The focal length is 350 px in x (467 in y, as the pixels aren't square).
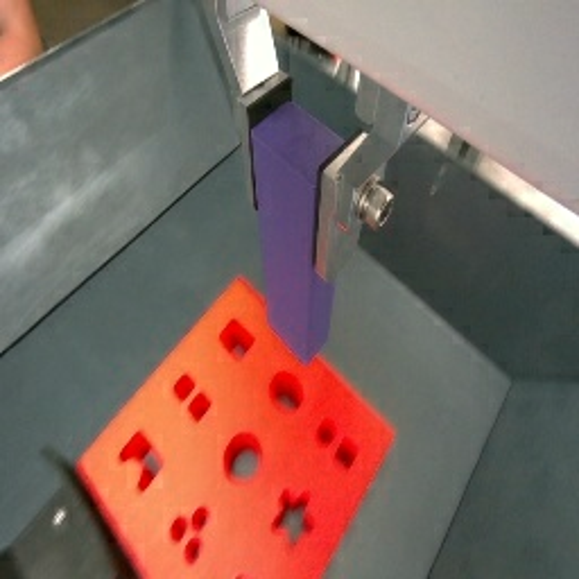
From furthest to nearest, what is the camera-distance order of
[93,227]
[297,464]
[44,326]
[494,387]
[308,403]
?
[93,227] → [44,326] → [494,387] → [308,403] → [297,464]

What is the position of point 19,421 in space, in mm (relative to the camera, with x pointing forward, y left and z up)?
(416, 314, -118)

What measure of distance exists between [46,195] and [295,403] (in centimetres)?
39.1

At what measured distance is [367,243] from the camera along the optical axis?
0.52m

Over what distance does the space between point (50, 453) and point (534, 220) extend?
0.51 metres

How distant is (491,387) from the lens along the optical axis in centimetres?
43.8

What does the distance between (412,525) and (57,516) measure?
375 millimetres

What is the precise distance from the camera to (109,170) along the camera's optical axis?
511 millimetres

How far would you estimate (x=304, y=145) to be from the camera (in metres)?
0.22

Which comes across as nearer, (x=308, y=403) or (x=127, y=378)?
(x=308, y=403)

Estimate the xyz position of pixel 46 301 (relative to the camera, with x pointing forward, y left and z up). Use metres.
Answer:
(0.472, 0.319, -0.013)

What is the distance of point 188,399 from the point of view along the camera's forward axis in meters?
0.38

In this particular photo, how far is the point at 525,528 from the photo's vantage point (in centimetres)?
32.0

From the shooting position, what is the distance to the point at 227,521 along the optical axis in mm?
329

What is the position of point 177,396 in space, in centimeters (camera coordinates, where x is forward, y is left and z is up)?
(39.1, 11.7, -9.0)

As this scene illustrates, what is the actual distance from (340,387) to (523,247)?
22.1cm

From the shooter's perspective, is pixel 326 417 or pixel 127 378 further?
pixel 127 378

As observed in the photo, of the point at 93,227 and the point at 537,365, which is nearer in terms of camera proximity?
the point at 537,365

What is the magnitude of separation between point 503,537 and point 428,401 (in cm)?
12.8

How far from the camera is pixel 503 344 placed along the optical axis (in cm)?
43.0

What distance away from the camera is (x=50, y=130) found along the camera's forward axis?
1.555 feet

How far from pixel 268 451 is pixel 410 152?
11.84 inches

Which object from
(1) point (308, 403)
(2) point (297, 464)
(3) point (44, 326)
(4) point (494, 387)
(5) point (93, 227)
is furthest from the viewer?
(5) point (93, 227)
